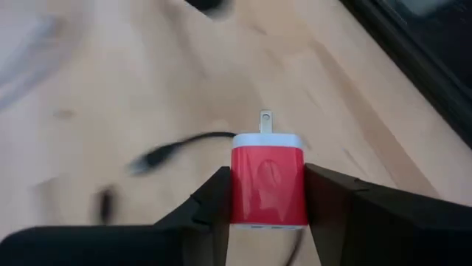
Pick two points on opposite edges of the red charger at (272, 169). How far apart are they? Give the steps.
Actual size ≈ 2.9 cm
Endpoints: (231, 169), (302, 169)
Size in pixels = 302 − 231 = 71 px
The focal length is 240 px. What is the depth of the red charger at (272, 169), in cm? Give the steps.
Distance = focal length × actual size / size in pixels = 240 × 2.9 / 71 = 9.8 cm
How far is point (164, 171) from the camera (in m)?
0.211
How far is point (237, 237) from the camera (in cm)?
19.1
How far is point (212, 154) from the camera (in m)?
0.216
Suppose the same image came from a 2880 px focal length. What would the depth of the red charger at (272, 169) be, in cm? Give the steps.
Distance = focal length × actual size / size in pixels = 2880 × 2.9 / 71 = 117.6 cm
